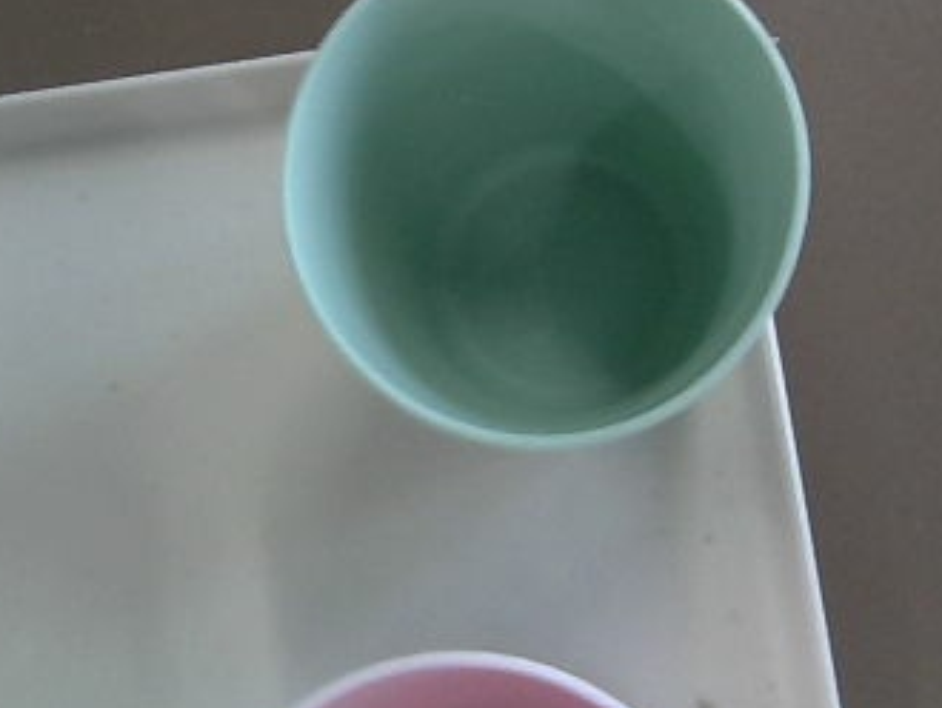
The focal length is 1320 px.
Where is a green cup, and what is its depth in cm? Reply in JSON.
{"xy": [546, 167], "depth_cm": 26.6}
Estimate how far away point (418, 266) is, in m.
0.256
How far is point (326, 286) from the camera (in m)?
0.193
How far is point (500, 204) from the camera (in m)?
0.268
